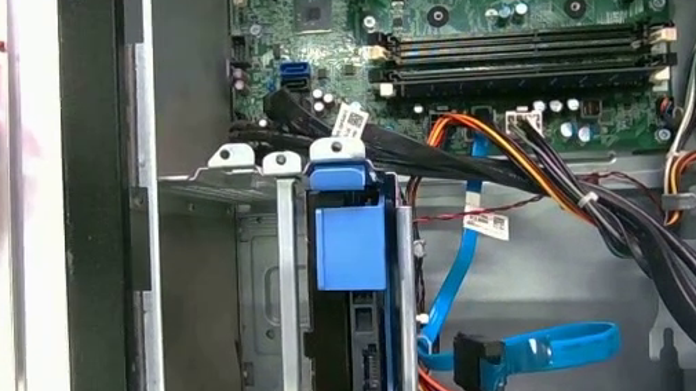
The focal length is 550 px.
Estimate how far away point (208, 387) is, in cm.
26.1
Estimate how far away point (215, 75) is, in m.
0.29
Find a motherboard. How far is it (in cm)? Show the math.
Pixel: (408, 7)
Edge pixels: (232, 23), (670, 23)
Apparent size = 670 - 232 = 438 px
Physical size ≈ 24.0 cm
Distance from the camera = focal length * physical size / apparent size = 550 * 24.0 / 438 = 30.1 cm
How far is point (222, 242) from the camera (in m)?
0.30
